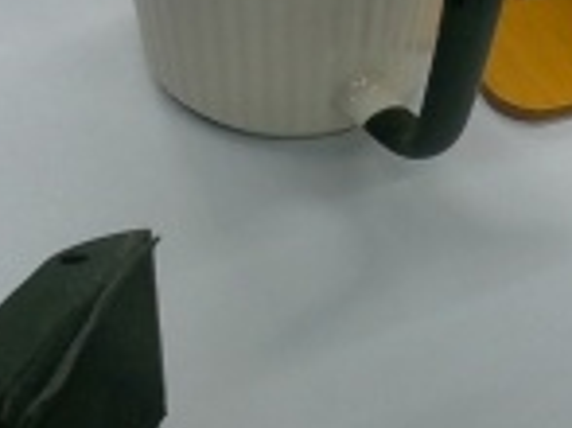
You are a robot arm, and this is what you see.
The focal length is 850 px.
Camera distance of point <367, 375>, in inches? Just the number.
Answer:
7.5
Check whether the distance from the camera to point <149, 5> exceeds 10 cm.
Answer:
Yes.
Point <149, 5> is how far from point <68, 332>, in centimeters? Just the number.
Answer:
15.3
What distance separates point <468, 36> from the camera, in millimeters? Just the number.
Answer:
161
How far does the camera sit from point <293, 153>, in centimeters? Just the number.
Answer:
23.2
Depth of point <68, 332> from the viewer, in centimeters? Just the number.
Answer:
8.0
